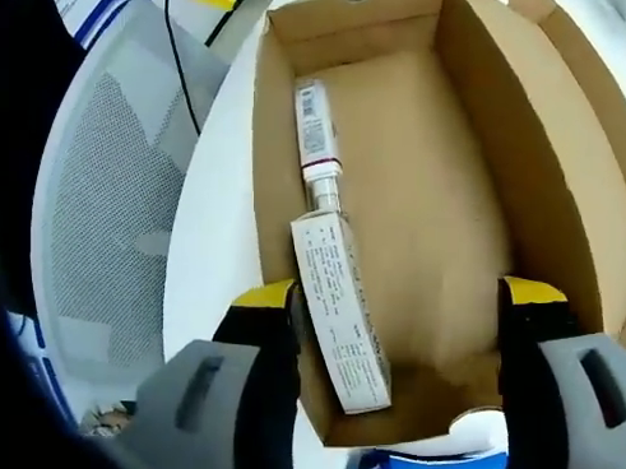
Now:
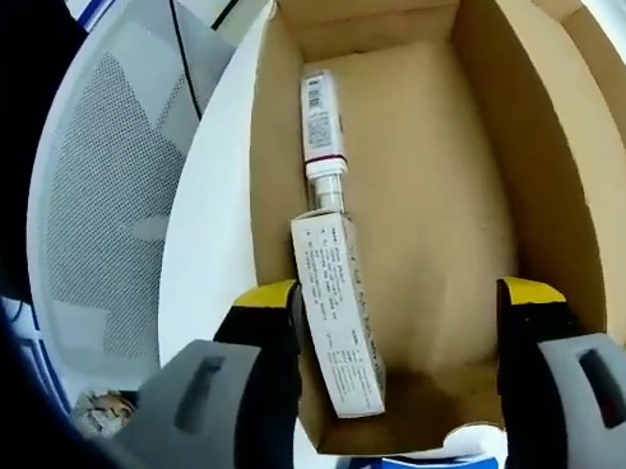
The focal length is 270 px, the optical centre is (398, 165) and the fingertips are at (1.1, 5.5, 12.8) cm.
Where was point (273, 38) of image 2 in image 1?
[268, 52]
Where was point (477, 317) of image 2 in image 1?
[476, 310]
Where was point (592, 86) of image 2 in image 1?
[572, 83]
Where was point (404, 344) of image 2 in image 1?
[406, 339]
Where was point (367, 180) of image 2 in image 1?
[361, 183]
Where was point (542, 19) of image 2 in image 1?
[519, 23]
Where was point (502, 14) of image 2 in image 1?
[480, 21]
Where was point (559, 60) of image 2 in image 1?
[537, 61]
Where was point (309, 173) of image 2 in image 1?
[306, 177]
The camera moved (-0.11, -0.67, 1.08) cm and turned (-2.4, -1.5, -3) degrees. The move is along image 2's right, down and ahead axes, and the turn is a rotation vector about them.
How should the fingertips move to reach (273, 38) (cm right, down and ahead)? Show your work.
In image 1: (268, 52)
Lens distortion: too large to triangulate
Depth by eye: about 15.5 cm
Right of the camera: about -8.5 cm
Down from the camera: about -8.7 cm
From the fingertips = (right, down, depth) - fingertips = (-8.5, -8.7, 15.5) - (1.1, 5.5, 12.8) = (-9.6, -14.2, 2.7) cm
If I closed now, would that point be between the fingertips? no
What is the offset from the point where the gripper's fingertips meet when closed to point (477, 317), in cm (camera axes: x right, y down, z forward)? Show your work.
In image 1: (476, 310)
Lens distortion: too large to triangulate
Depth by eye: about 16.6 cm
Right of the camera: about 5.7 cm
Down from the camera: about 11.0 cm
From the fingertips = (right, down, depth) - fingertips = (5.7, 11.0, 16.6) - (1.1, 5.5, 12.8) = (4.6, 5.5, 3.8) cm
If I closed now, would that point be between the fingertips? no
